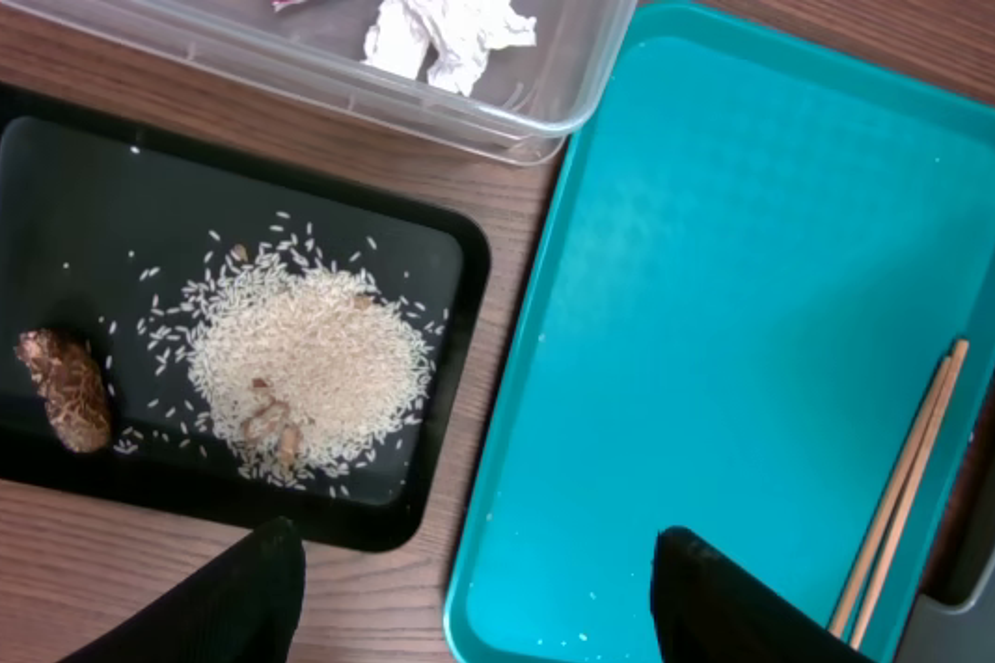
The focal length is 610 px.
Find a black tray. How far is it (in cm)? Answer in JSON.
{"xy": [51, 185], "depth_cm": 31.3}
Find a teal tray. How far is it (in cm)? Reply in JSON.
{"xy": [800, 215], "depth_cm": 36.8}
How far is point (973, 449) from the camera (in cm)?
40.4
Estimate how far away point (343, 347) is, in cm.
34.0
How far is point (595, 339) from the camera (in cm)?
36.3
